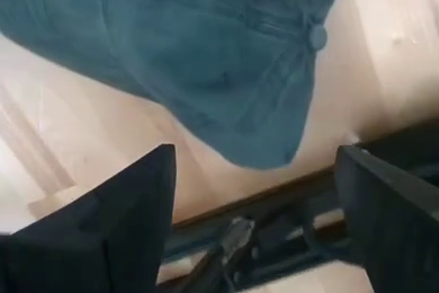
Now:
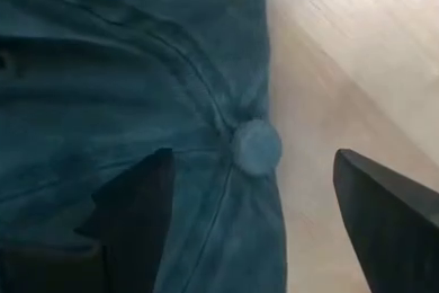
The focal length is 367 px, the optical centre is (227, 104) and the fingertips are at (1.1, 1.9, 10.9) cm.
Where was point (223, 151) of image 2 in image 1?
[301, 34]
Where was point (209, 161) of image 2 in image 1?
[292, 36]
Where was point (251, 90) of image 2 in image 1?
[322, 12]
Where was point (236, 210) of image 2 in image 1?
[297, 63]
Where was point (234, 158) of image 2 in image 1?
[307, 37]
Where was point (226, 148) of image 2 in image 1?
[303, 33]
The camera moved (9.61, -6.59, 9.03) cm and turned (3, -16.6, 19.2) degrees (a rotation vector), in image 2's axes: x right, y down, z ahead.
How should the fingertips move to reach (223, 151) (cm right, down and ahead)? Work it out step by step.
Same point in image 1: (301, 34)
Lens distortion: small
With the camera's turn undone = (301, 34) rotated by (-3, 16.6, -19.2) degrees = (391, 7)
Parallax in x = 391 − 223 = 168 px
Pixels from centre = 391 − 227 = 164 px
Depth = (focal length × move right − pixels from centre × move ahead) ÷ parallax = (367 × 9.61 − 164 × 9.03) ÷ 168 = (3526.87 − 1480.92) ÷ 168 = 2045.95 ÷ 168 = 12.2 cm
Right of the camera = (x − centre x) × depth ÷ focal length = (223 − 227) × 12.2 ÷ 367 = -0.1 cm
Down from the camera = (y − centre y) × depth ÷ focal length = (151 − 104) × 12.2 ÷ 367 = 1.6 cm
Offset = (right, down, depth) − fingertips = (-0.1, 1.6, 12.2) − (1.1, 1.9, 10.9) = (-1.2, -0.3, 1.3) cm
Between the fingers? maybe
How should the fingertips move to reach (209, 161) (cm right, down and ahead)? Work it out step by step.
Same point in image 1: (292, 36)
Lens distortion: small
With the camera's turn undone = (292, 36) rotated by (-3, 16.6, -19.2) degrees = (381, 13)
Parallax in x = 381 − 209 = 172 px
Pixels from centre = 381 − 227 = 154 px
Depth = (focal length × move right − pixels from centre × move ahead) ÷ parallax = (367 × 9.61 − 154 × 9.03) ÷ 172 = (3526.87 − 1390.62) ÷ 172 = 2136.25 ÷ 172 = 12.4 cm
Right of the camera = (x − centre x) × depth ÷ focal length = (209 − 227) × 12.4 ÷ 367 = -0.6 cm
Down from the camera = (y − centre y) × depth ÷ focal length = (161 − 104) × 12.4 ÷ 367 = 1.9 cm
Offset = (right, down, depth) − fingertips = (-0.6, 1.9, 12.4) − (1.1, 1.9, 10.9) = (-1.7, 0.0, 1.5) cm
Between the fingers? maybe
